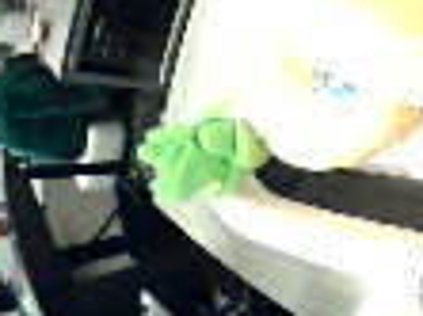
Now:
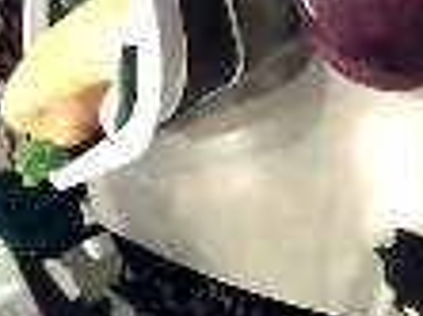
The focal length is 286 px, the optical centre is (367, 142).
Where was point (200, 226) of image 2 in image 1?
[393, 303]
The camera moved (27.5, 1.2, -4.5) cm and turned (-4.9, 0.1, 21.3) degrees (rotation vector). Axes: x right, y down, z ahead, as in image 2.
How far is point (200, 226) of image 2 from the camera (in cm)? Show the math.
In image 1: (393, 303)
Lens distortion: too large to triangulate
Depth ≈ 30.7 cm
